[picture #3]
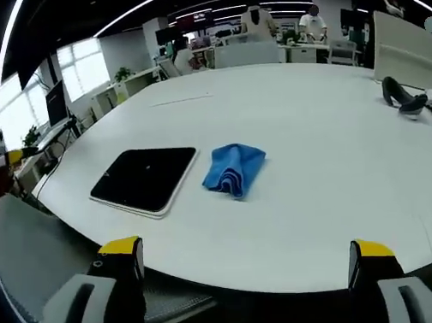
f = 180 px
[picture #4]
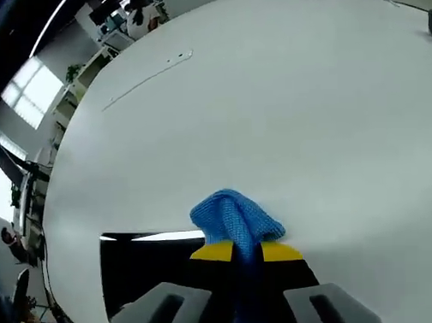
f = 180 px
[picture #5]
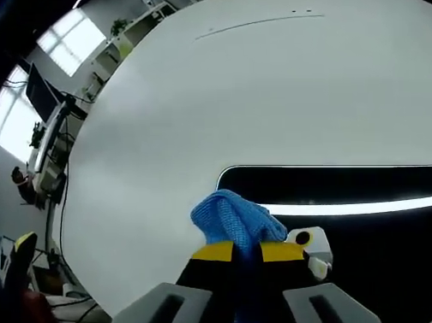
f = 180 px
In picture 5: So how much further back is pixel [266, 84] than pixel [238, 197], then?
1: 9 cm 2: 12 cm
1
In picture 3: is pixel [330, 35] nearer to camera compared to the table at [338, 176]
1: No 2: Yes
1
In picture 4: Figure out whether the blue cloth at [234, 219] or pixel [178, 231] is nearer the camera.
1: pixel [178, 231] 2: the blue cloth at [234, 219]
2
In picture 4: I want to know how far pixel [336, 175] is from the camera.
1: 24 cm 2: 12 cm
2
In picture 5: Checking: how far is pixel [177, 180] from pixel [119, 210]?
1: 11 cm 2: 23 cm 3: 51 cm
1
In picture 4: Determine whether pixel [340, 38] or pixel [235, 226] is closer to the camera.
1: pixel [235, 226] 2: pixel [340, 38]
1
